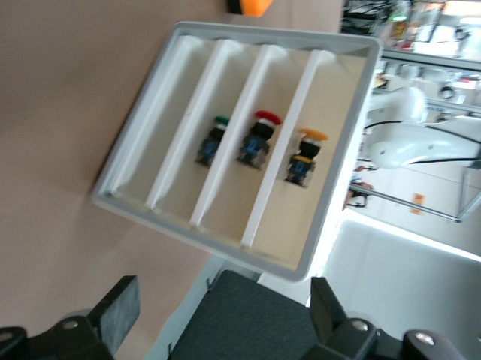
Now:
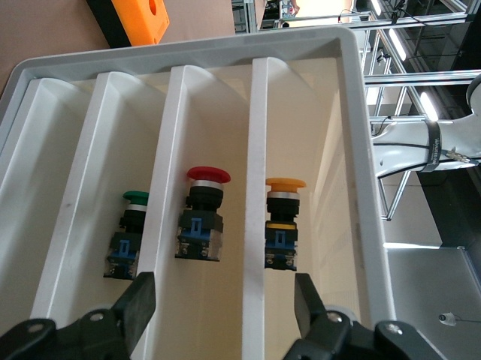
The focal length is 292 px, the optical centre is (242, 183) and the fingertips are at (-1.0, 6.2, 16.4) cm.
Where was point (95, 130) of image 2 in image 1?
[209, 75]
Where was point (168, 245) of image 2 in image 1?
[233, 151]
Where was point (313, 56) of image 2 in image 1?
[352, 54]
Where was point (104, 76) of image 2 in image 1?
[222, 41]
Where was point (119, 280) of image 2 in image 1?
[202, 166]
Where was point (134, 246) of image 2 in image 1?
[214, 148]
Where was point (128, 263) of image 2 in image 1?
[209, 157]
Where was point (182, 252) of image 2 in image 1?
[240, 158]
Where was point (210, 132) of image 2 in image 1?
[278, 89]
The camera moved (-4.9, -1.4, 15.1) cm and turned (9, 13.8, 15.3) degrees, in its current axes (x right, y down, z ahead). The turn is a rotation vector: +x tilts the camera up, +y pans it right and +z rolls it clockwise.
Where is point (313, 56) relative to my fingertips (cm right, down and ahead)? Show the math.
Same point in image 1: (352, 54)
Lens distortion: small
Corrected for the turn = (352, 54) rotated by (-9, -13.8, -15.3) degrees = (246, 97)
Disparity in x = 246 - 313 = -67 px
Pixels from centre = 246 - 242 = 4 px
Depth = (focal length * move right - pixels from centre * move ahead) / disparity = (292 * (-4.9) - 4 * 15.1) / (-67) = (-1430.8 - 60.4) / (-67) = -1491.2 / (-67) = 22.3 cm
Right of the camera = (x - centre x) * depth / focal length = (313 - 242) * 22.3 / 292 = 5.4 cm
Down from the camera = (y - centre y) * depth / focal length = (56 - 183) * 22.3 / 292 = -9.7 cm
Offset = (right, down, depth) - fingertips = (5.4, -9.7, 22.3) - (-1.0, 6.2, 16.4) = (6.4, -15.9, 5.9) cm
Would closing now pinch that exact spot? no
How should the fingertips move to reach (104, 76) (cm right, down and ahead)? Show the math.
Same point in image 1: (222, 41)
Lens distortion: small
Corrected for the turn = (222, 41) rotated by (-9, -13.8, -15.3) degrees = (121, 107)
Disparity in y = 107 - 76 = 31 px
Pixels from centre = 107 - 183 = -76 px
Depth = (focal length * move down - pixels from centre * move ahead) / disparity = (292 * (-1.4) - (-76) * 15.1) / 31 = (-408.8 - (-1147.6)) / 31 = 738.8 / 31 = 23.8 cm
Right of the camera: about -11.5 cm
Down from the camera: about -8.9 cm
Offset = (right, down, depth) - fingertips = (-11.5, -8.9, 23.8) - (-1.0, 6.2, 16.4) = (-10.5, -15.1, 7.4) cm
Would closing now pinch that exact spot? no
